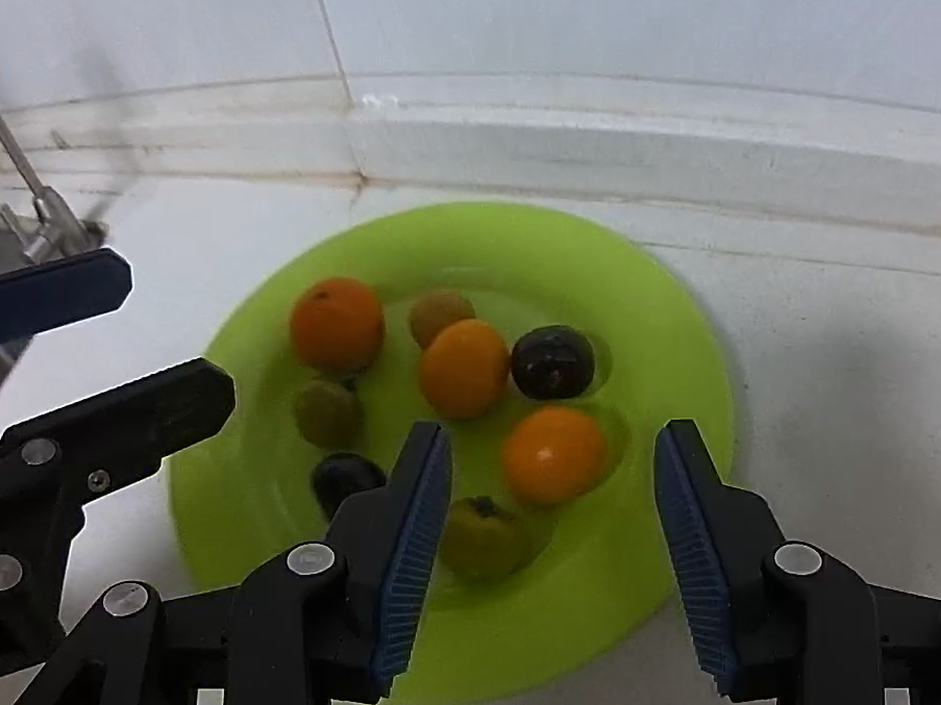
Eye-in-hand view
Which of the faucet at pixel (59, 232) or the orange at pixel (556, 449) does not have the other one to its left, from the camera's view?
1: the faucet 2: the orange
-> 1
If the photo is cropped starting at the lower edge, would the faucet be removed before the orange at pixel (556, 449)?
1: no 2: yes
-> 1
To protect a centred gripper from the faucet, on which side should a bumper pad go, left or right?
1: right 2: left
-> 2
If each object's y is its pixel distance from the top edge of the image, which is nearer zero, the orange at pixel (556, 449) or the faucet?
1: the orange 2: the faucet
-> 2
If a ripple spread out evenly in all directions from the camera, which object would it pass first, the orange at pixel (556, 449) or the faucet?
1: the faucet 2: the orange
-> 2
